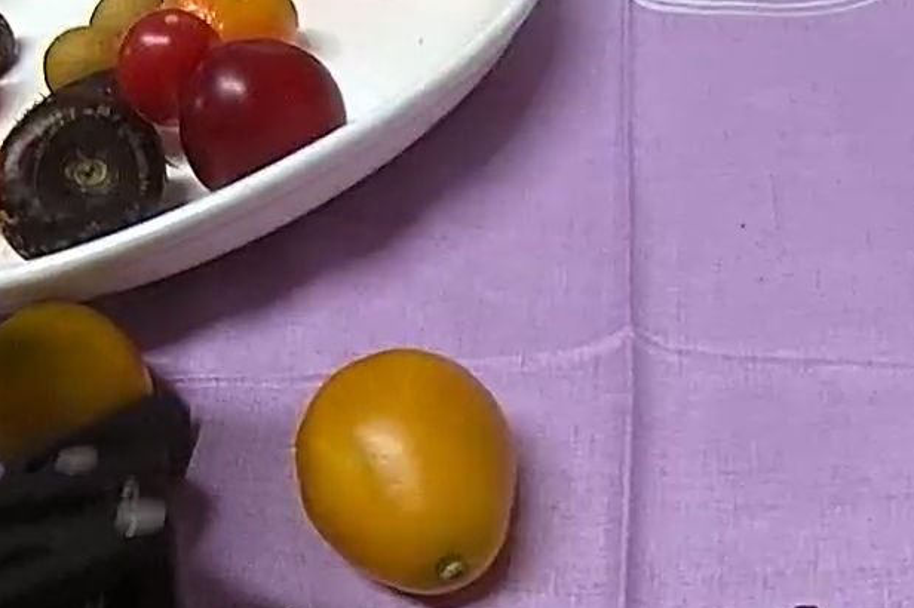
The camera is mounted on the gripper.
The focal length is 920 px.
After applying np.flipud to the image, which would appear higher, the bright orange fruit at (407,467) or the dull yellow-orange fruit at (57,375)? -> the bright orange fruit
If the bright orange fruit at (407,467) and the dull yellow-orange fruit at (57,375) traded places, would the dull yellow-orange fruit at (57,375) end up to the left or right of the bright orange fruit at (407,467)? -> right
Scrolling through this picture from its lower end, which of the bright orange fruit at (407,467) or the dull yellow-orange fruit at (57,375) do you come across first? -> the bright orange fruit
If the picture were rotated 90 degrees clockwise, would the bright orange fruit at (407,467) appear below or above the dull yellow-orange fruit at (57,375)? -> below
